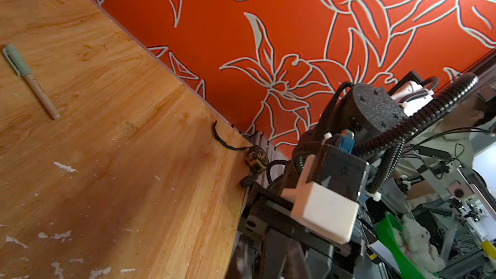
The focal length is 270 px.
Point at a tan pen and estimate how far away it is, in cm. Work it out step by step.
Location: (15, 59)
Opposite edges: (5, 46), (57, 119)
Span in the image = sqrt((57 - 5)**2 + (119 - 46)**2) = 90 px
Actual span ~ 13.5 cm
Depth = focal length * actual span / span in the image = 270 * 13.5 / 90 = 40.5 cm
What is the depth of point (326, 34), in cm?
72.1
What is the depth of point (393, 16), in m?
0.684
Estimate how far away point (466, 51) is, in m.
0.696
